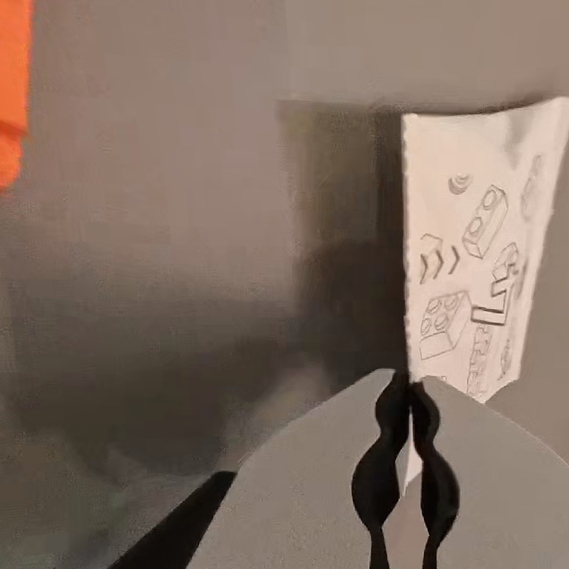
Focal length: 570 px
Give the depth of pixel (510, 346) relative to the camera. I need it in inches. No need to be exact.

Somewhere near 7 inches.

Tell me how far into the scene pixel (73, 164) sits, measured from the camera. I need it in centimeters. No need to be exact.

Its depth is about 11 centimeters.

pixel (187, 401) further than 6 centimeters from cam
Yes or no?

Yes

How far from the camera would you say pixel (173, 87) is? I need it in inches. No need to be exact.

Roughly 5 inches.

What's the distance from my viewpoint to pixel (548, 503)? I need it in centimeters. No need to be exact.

Looks like 8 centimeters.

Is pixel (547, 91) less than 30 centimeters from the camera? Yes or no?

Yes

